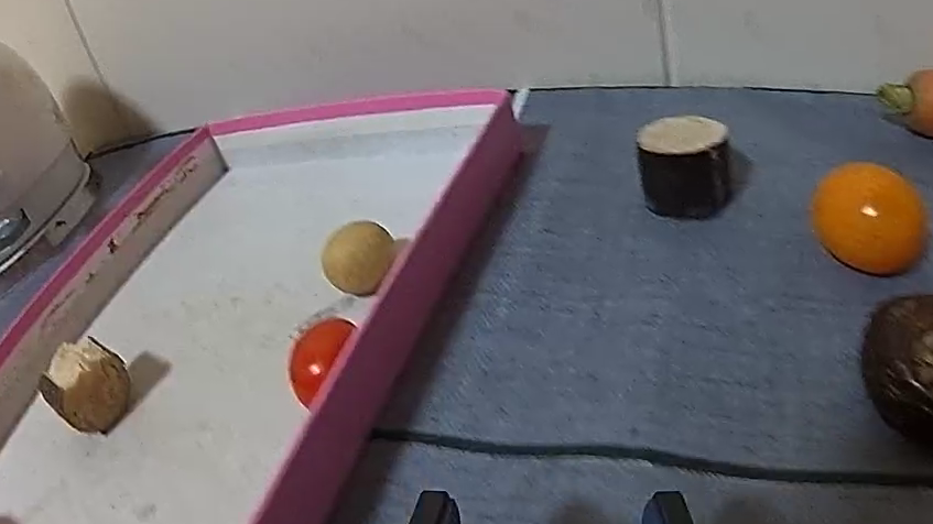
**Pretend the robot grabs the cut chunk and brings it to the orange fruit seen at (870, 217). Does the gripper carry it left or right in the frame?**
Right.

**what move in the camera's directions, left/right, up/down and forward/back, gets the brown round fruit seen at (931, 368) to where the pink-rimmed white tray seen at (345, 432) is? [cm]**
Left by 14.9 centimeters, then down by 1.8 centimeters, then forward by 2.8 centimeters.

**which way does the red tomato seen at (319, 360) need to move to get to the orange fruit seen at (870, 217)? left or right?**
Right.

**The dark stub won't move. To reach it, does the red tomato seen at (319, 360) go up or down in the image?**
Up.

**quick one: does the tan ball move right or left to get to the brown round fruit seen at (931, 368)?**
Right.

